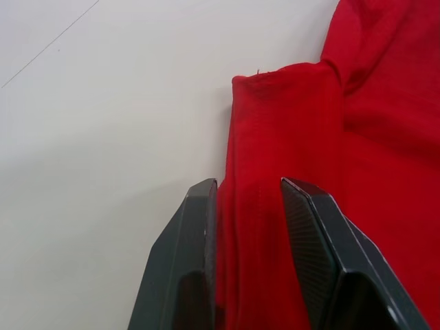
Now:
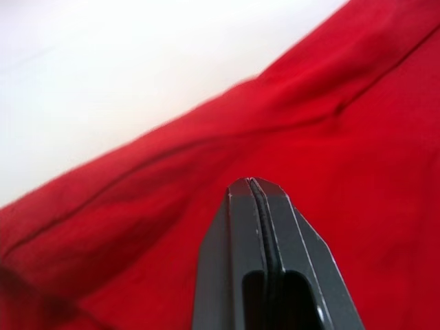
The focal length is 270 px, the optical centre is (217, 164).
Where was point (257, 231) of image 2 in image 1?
moved
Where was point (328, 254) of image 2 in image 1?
on the gripper
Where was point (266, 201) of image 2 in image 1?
on the gripper
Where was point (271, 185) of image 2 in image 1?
on the gripper
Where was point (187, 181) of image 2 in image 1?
hidden
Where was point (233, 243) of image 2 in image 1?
on the gripper
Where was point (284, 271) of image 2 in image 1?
on the gripper
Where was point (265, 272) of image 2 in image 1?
on the gripper
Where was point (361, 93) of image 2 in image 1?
out of view
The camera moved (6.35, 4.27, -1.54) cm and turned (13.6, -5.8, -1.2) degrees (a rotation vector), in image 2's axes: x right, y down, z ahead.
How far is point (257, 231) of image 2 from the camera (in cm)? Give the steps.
Same point in image 1: it moved, so can't triangulate
Estimated depth: about 6.4 cm
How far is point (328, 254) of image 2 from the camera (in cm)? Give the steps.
Same point in image 1: it moves with the camera, so can't triangulate
Estimated depth: about 6.2 cm
